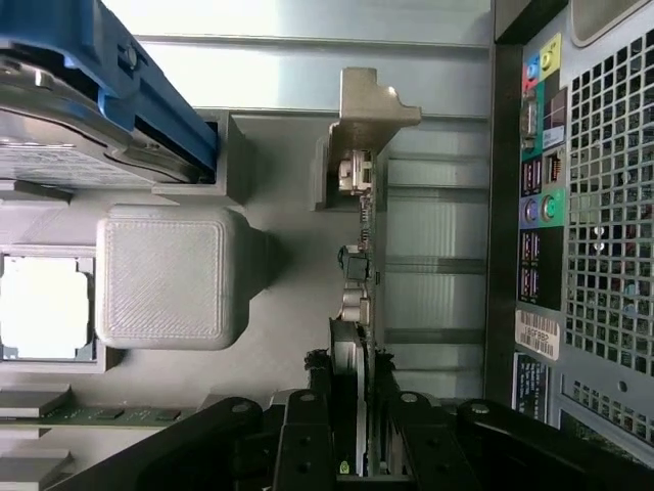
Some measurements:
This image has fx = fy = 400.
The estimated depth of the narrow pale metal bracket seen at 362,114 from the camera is 0.113 meters.
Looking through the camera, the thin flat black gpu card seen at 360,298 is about 0.150 meters away.
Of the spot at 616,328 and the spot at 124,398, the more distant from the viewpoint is the spot at 124,398.
